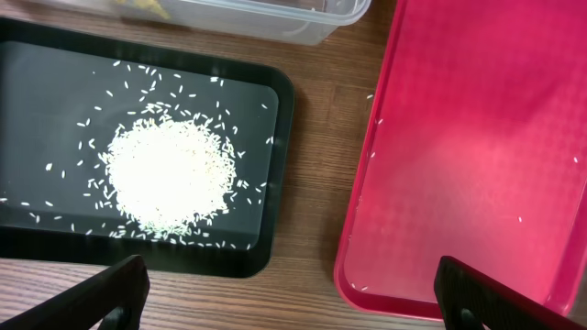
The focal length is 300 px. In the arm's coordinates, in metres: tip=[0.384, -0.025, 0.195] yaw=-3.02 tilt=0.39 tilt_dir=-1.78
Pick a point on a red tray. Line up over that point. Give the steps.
Red tray: pixel (471, 173)
Where the gripper would land: (266, 181)
Error right in the image ≈ 0.226 m
Error up in the image ≈ 0.006 m
Image right, in the arm's axes = (cos(yaw), sin(yaw)) = (cos(-3.02), sin(-3.02)) = (-0.993, -0.121)
Image up, in the arm's axes = (-sin(yaw), cos(yaw)) = (0.121, -0.993)
Move = error right * image right + error up * image up = 0.226 * (-0.993, -0.121) + 0.006 * (0.121, -0.993) = (-0.224, -0.033) m
New position = tip + move = (0.384, -0.025) + (-0.224, -0.033) = (0.160, -0.058) m
Length of the move = sqrt((-0.224)^2 + (-0.033)^2) = 0.226 m
Lined up before moving (within 0.02 m)? 0.226 >= 0.02, so no
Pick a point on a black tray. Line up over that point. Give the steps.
Black tray: pixel (43, 242)
Where the gripper would land: (266, 181)
Error right in the image ≈ -0.203 m
Error up in the image ≈ -0.053 m
Image right, in the arm's axes = (cos(yaw), sin(yaw)) = (cos(-3.02), sin(-3.02)) = (-0.993, -0.121)
Image up, in the arm's axes = (-sin(yaw), cos(yaw)) = (0.121, -0.993)
Move = error right * image right + error up * image up = -0.203 * (-0.993, -0.121) + (-0.053) * (0.121, -0.993) = (0.195, 0.077) m
New position = tip + move = (0.384, -0.025) + (0.195, 0.077) = (0.579, 0.052) m
Length of the move = sqrt(0.195^2 + 0.077^2) = 0.210 m
Lined up before moving (within 0.02 m)? 0.210 >= 0.02, so no
